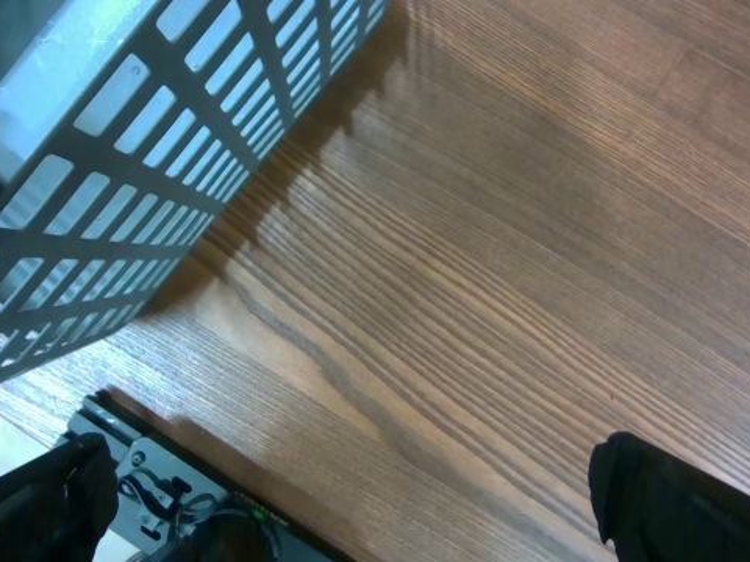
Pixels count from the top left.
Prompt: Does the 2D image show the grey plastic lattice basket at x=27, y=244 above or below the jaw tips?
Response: above

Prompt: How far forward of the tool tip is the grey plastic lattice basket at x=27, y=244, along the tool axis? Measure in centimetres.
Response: 7.7cm

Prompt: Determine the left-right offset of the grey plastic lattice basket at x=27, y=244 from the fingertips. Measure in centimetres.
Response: left: 10.4cm

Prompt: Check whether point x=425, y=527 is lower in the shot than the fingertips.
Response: yes

